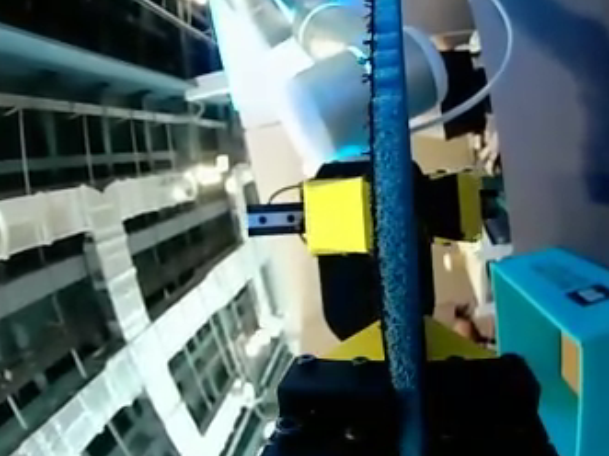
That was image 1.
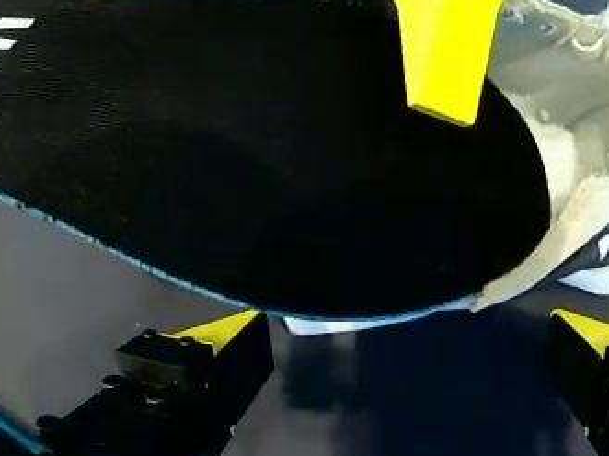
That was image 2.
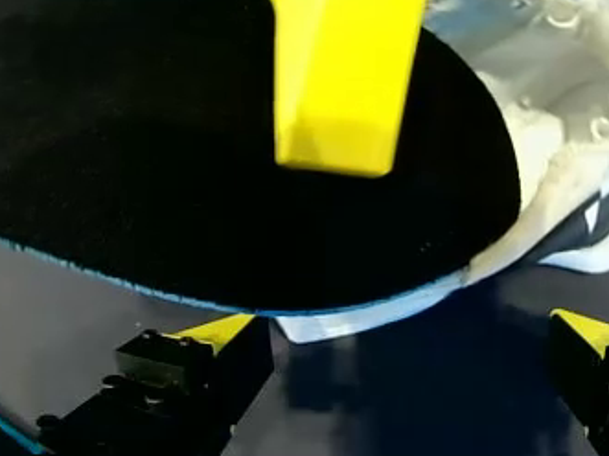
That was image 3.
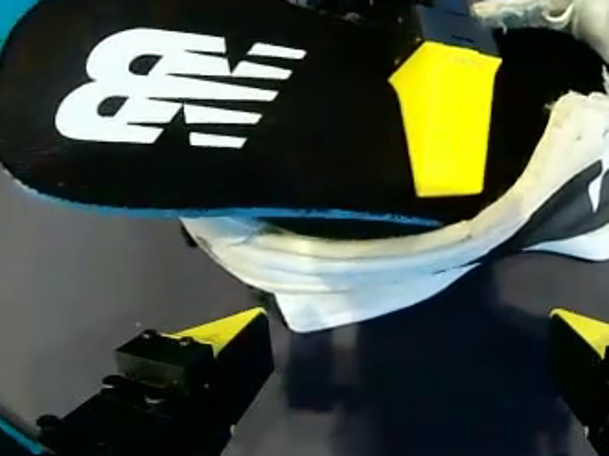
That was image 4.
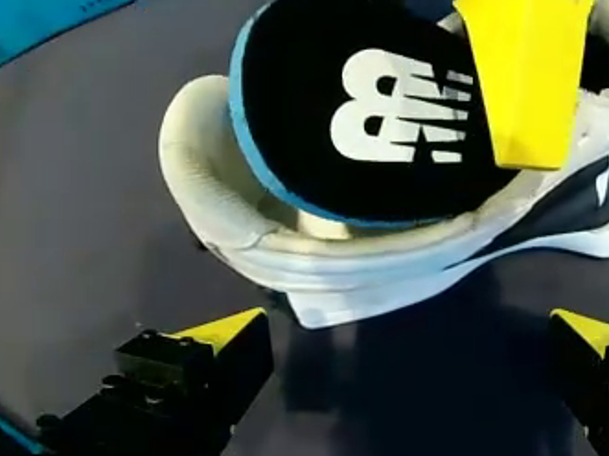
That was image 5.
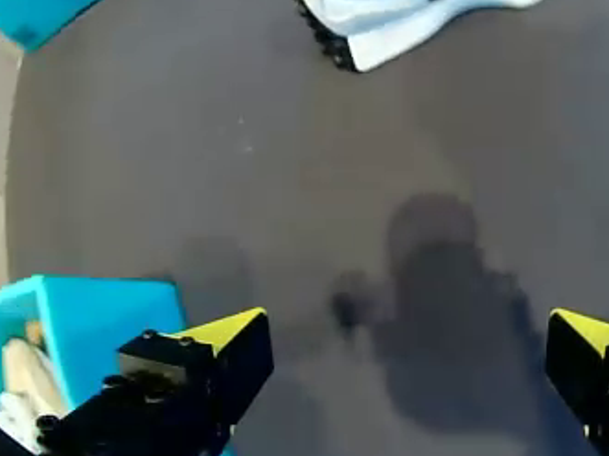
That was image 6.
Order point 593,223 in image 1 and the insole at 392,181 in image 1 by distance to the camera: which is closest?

insole at 392,181 in image 1

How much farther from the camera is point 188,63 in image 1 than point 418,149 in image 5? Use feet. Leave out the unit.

19.3

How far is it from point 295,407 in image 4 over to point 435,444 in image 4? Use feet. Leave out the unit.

0.2

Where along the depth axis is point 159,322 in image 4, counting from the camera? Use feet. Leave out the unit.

0.7

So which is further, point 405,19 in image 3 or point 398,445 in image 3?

point 398,445 in image 3

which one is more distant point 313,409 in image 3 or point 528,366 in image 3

point 313,409 in image 3

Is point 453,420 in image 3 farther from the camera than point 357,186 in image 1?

Yes.

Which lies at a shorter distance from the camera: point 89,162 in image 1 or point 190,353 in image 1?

point 89,162 in image 1

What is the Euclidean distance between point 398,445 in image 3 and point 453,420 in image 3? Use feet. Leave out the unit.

0.1

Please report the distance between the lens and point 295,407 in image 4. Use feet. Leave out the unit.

0.6

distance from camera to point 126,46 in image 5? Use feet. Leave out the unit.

1.0

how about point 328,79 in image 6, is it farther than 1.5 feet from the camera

No.

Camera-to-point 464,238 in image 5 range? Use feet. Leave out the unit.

0.3

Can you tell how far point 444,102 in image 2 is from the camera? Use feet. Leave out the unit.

0.3

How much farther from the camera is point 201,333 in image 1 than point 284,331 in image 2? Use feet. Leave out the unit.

18.4

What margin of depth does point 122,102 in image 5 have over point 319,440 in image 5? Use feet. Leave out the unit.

0.3

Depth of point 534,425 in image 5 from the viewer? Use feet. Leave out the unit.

0.5

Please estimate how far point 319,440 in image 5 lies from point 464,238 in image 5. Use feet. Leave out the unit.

0.4

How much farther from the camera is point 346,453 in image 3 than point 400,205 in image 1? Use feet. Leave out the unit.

0.3

